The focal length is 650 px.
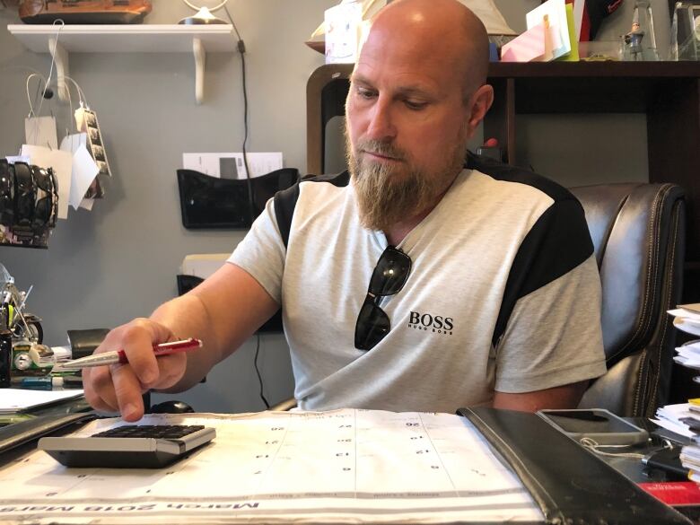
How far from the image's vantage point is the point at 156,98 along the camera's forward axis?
1923 millimetres

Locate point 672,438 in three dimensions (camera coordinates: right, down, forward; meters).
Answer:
(0.29, 0.16, 0.60)

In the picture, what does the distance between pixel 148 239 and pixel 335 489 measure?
64.2 inches

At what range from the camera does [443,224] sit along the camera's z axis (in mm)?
1078

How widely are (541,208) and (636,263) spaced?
20cm

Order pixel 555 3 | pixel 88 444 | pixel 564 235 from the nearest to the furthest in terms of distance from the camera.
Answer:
pixel 88 444 → pixel 564 235 → pixel 555 3

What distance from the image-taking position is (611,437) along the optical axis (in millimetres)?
596

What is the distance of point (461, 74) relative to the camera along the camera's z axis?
116 centimetres

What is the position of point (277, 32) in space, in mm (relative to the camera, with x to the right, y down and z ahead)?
(-213, -678, 1927)

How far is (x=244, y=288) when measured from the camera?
3.73 feet

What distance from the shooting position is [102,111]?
1.92 metres

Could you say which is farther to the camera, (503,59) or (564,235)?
(503,59)

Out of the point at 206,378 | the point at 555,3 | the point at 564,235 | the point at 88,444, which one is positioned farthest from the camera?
the point at 206,378

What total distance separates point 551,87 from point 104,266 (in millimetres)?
1350

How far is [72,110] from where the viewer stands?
1915 mm

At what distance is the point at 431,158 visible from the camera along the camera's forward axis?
1.13 m

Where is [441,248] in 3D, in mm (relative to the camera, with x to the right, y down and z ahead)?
(147, -23, 1053)

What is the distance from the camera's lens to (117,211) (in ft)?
6.28

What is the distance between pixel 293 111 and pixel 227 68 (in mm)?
233

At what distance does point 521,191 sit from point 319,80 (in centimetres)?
77

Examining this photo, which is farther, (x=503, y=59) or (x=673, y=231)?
(x=503, y=59)

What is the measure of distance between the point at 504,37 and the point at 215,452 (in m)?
1.56
